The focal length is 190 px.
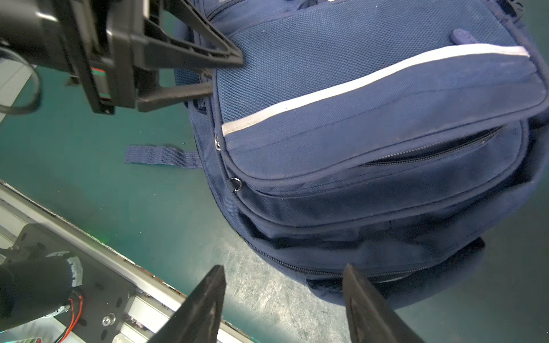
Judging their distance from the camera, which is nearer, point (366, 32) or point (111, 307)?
point (366, 32)

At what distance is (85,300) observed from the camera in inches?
9.42

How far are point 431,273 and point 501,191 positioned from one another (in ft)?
0.29

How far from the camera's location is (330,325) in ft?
0.68

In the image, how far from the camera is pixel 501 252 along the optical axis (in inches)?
7.88

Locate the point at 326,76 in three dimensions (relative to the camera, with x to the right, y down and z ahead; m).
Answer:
(0.036, -0.065, 0.148)

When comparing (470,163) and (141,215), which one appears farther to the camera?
(141,215)

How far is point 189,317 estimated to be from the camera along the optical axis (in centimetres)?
6.6

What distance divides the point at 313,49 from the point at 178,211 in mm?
243

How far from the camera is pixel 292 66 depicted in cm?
15.5

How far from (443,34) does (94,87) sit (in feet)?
0.85

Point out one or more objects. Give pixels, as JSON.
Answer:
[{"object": "pocket zips", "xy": [430, 151]}]

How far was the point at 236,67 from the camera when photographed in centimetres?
15.9

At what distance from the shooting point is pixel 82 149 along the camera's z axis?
303 millimetres

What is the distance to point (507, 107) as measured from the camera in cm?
13.0

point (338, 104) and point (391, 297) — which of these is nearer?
point (338, 104)

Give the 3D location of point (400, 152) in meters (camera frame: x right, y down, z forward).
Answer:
(0.084, -0.009, 0.135)

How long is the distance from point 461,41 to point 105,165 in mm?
438
